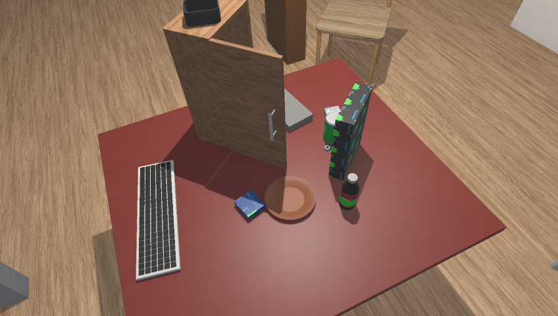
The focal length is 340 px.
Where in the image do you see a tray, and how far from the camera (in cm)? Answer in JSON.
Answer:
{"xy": [201, 15], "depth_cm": 97.8}

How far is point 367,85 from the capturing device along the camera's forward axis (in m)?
1.100

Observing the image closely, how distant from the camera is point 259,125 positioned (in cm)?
113.1

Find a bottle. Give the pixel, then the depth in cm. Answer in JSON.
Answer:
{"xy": [349, 192], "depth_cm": 105.9}

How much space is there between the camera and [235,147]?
129.7cm

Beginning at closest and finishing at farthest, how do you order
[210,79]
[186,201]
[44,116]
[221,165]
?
[210,79] → [186,201] → [221,165] → [44,116]

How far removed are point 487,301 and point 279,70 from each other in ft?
4.762

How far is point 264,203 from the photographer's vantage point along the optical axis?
44.88 inches

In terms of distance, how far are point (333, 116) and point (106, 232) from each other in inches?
55.11

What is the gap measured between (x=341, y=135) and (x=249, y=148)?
0.369 metres

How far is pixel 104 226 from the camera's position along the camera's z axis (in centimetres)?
187.7

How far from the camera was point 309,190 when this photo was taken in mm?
1179

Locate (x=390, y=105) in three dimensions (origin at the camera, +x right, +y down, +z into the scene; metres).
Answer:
(0.780, -0.366, 2.387)

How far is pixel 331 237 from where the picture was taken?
108.2 centimetres

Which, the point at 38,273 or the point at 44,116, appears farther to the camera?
the point at 44,116

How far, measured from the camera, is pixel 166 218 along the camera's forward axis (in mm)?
1128

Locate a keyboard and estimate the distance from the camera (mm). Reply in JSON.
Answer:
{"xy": [156, 221], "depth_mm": 1126}

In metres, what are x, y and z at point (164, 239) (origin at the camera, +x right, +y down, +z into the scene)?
(-0.361, 0.259, 1.080)

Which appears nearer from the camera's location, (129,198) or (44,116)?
(129,198)

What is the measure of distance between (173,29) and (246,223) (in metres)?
0.634

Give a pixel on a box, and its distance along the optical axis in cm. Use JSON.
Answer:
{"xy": [250, 205], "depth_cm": 113.9}
